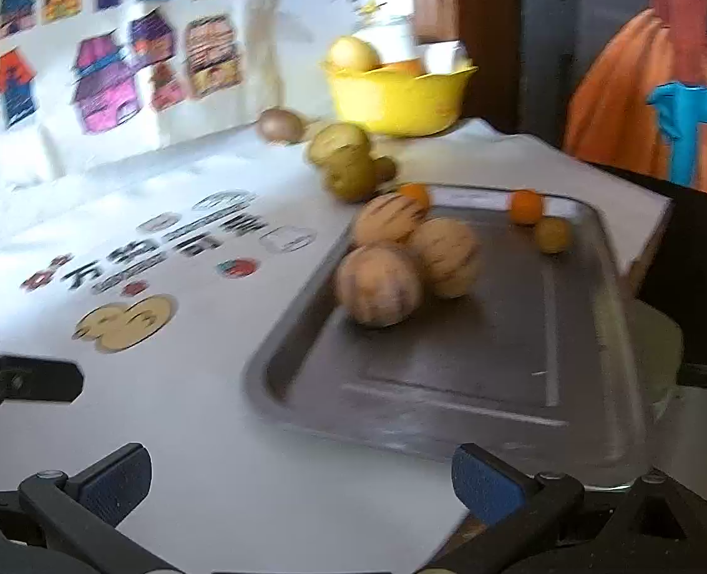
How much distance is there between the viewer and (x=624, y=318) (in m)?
0.242

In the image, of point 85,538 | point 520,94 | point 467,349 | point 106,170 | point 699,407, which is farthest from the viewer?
point 699,407

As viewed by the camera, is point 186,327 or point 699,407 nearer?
point 186,327

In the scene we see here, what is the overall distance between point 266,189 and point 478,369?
0.306 m

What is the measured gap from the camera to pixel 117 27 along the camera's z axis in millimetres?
404

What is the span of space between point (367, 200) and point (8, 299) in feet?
1.084

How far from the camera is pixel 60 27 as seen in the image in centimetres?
35.7

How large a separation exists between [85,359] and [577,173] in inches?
21.83

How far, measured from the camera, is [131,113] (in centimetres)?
46.0

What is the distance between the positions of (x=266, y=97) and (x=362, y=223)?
0.369 metres

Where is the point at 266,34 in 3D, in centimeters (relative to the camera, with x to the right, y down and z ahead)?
(-10.6, -34.1, 55.2)

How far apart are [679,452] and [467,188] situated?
96.5 cm

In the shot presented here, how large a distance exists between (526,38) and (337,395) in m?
0.801

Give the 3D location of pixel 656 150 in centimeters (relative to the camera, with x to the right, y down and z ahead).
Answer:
(62.3, -29.2, 78.1)

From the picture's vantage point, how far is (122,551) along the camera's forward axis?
0.054m

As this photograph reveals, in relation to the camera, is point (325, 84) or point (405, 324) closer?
point (405, 324)

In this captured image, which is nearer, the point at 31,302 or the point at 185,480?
the point at 185,480

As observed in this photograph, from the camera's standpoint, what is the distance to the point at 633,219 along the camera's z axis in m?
0.425

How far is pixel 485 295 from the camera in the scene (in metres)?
0.298

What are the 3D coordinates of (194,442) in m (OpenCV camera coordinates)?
(-0.075, 0.074, 0.205)

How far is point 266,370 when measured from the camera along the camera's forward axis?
231 mm

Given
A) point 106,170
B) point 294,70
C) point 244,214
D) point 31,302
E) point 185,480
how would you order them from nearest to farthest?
1. point 185,480
2. point 31,302
3. point 244,214
4. point 106,170
5. point 294,70

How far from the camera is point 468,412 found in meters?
0.216
